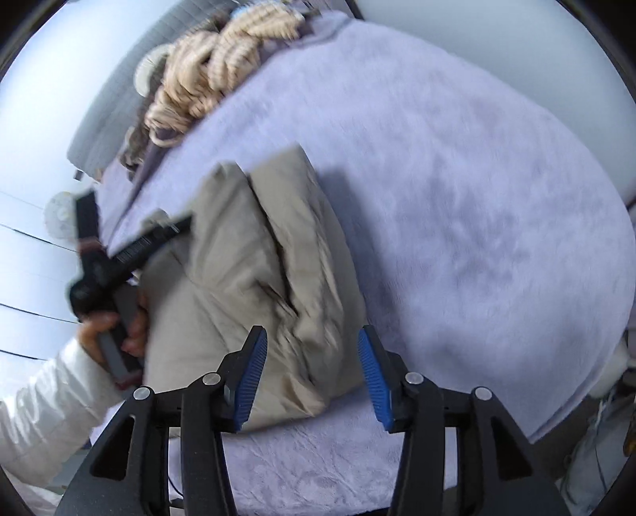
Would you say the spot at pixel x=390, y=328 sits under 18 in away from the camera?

yes

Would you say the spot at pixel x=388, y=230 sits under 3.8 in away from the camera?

no

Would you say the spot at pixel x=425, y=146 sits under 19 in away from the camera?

yes

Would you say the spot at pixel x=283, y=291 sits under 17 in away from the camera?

yes

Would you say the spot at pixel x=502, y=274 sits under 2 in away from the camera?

no

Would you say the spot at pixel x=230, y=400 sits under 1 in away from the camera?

no

